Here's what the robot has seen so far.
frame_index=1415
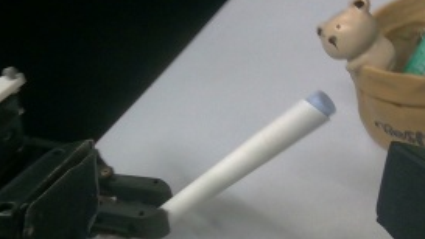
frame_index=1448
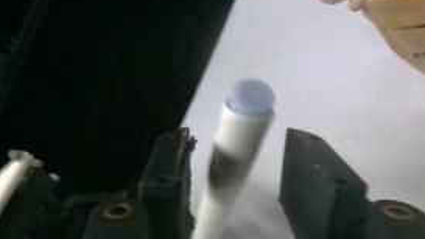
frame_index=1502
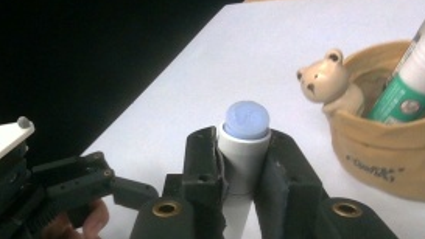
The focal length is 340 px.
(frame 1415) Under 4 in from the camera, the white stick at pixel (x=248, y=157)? Nope.
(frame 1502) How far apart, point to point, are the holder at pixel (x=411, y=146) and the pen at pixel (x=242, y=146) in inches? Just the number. 5.2
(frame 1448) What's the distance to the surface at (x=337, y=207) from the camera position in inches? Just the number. 2.9
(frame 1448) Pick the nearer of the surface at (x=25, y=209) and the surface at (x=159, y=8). surface at (x=25, y=209)
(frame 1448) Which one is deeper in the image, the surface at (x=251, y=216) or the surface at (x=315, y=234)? surface at (x=251, y=216)
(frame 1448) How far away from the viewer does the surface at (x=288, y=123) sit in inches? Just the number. 11.7
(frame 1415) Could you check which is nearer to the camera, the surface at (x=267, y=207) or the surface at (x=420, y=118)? surface at (x=420, y=118)
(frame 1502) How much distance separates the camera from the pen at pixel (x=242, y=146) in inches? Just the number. 3.5
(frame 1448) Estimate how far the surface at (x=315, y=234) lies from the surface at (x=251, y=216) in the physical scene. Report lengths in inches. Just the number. 8.4
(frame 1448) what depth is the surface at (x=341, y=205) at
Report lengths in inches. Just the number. 2.9
